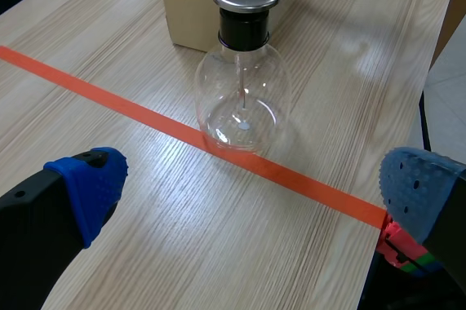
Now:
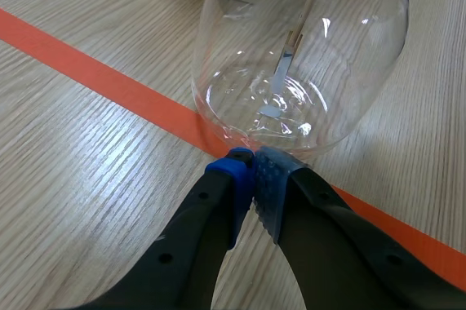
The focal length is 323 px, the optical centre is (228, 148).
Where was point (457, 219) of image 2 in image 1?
[350, 176]
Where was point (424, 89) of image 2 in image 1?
[347, 99]
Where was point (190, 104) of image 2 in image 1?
[199, 128]
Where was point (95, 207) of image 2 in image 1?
[155, 183]
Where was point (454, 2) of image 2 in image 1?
[388, 28]
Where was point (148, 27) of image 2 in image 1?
[176, 85]
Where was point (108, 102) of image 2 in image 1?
[158, 132]
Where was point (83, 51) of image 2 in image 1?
[144, 106]
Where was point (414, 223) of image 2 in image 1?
[321, 180]
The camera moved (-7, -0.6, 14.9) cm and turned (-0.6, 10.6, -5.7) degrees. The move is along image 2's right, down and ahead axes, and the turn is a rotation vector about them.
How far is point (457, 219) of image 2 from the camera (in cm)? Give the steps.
Same point in image 1: (350, 176)
Lens distortion: small
With the camera's turn undone = (350, 176) rotated by (0.6, -10.6, 5.7) degrees = (283, 180)
Disparity in x = 283 - 457 = -174 px
Pixels from centre = 283 - 228 = 55 px
Depth = (focal length * move right - pixels from centre * move ahead) / disparity = (323 * (-7) - 55 * 14.9) / (-174) = (-2261 - 819.5) / (-174) = -3080.5 / (-174) = 17.7 cm
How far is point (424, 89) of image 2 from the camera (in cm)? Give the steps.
Same point in image 1: (347, 99)
Lens distortion: small
With the camera's turn undone = (347, 99) rotated by (0.6, -10.6, 5.7) degrees = (287, 107)
Disparity in x = 287 - 424 = -137 px
Pixels from centre = 287 - 228 = 59 px
Depth = (focal length * move right - pixels from centre * move ahead) / disparity = (323 * (-7) - 59 * 14.9) / (-137) = (-2261 - 879.1) / (-137) = -3140.1 / (-137) = 22.9 cm
